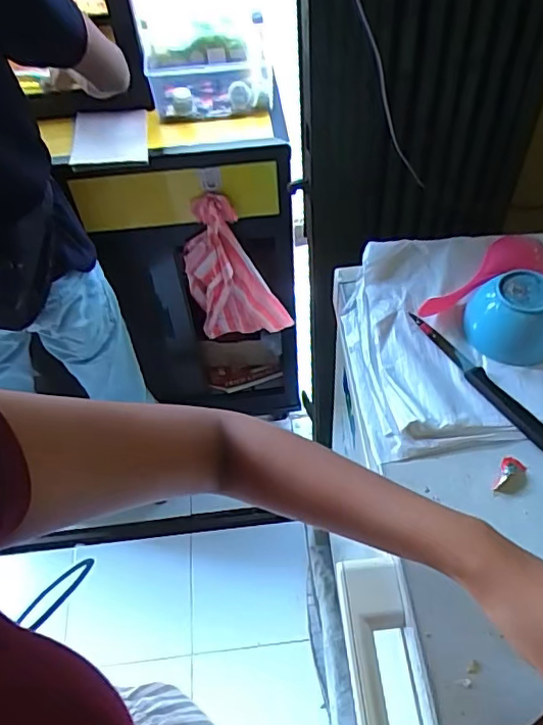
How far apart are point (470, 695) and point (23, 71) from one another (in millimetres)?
1197

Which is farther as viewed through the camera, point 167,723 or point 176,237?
point 176,237

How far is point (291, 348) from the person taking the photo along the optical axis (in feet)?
4.976

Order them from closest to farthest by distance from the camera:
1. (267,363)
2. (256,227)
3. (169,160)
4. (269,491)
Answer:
(269,491)
(169,160)
(256,227)
(267,363)

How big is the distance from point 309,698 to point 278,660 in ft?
0.362

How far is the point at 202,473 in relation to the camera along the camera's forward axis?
0.381 meters

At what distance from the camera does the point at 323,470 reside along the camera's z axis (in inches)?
14.88

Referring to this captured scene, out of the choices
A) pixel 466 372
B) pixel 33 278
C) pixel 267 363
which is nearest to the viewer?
pixel 466 372

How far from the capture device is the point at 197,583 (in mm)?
1436

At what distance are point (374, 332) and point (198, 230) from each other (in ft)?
2.122

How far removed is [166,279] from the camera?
134.7cm

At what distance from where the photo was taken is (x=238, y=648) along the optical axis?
1.330m

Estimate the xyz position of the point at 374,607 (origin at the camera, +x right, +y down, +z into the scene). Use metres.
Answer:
(0.083, 0.197, 0.444)

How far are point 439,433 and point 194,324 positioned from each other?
1032 mm

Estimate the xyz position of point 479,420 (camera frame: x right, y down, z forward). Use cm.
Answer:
(19.0, 5.3, 51.3)

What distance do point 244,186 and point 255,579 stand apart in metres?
0.943

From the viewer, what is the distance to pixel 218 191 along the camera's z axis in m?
1.092

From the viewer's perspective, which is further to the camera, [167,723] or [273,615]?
[273,615]

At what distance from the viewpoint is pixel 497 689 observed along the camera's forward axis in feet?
1.240

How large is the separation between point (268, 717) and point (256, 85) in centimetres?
131.9

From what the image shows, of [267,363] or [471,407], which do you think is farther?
[267,363]

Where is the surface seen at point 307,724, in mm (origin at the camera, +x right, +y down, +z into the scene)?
(81, 806, 1218)

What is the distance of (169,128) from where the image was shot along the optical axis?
43.81 inches
